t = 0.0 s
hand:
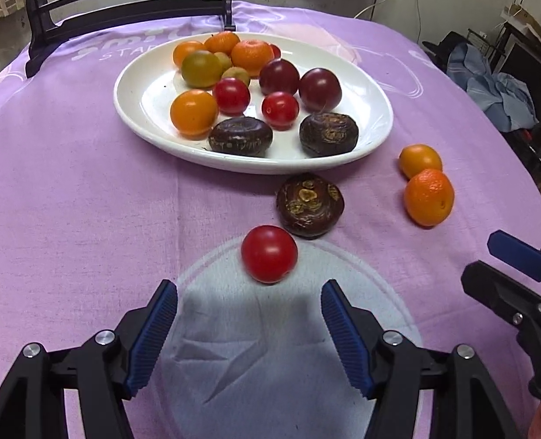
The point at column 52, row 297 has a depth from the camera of 11.8 cm.
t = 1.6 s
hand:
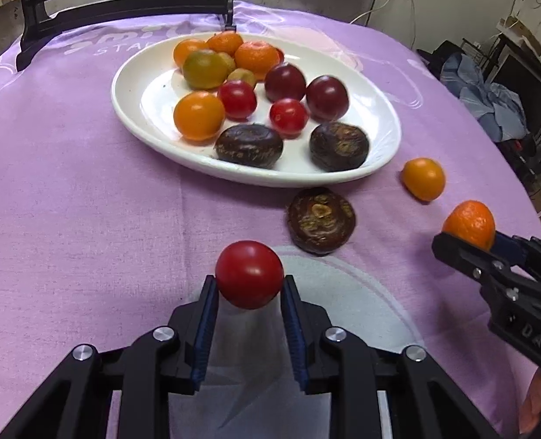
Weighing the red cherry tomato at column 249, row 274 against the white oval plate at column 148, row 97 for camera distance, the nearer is the red cherry tomato.
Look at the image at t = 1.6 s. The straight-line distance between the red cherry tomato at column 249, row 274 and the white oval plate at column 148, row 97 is 19.0 cm.
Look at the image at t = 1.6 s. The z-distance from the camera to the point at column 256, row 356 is 12.3 cm.
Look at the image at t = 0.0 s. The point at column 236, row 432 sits 10.1 cm from the camera.
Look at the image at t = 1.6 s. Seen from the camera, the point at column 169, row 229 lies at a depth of 14.8 cm.
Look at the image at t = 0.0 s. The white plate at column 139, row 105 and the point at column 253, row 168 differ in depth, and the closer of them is the point at column 253, row 168.
